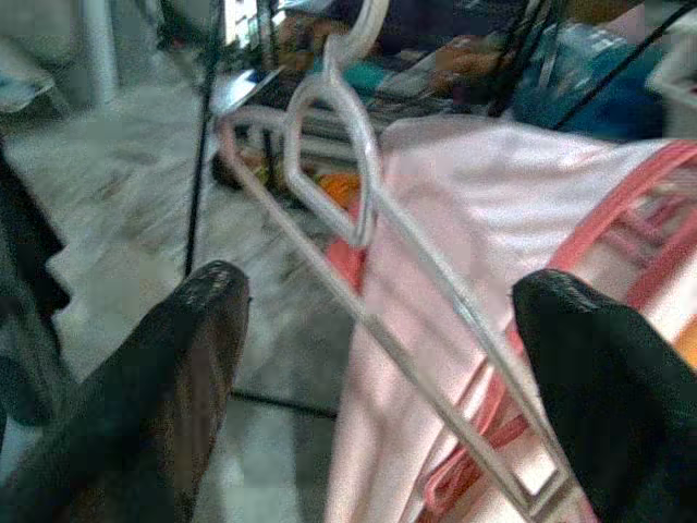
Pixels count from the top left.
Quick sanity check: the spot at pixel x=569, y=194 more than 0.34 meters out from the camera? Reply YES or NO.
NO
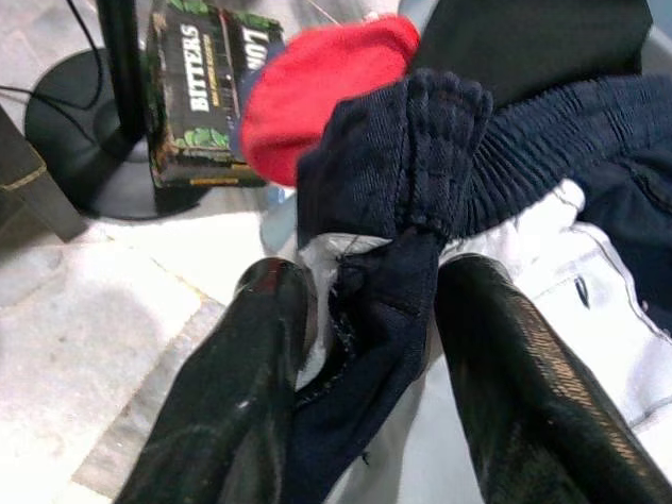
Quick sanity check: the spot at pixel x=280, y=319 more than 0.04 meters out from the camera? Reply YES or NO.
YES
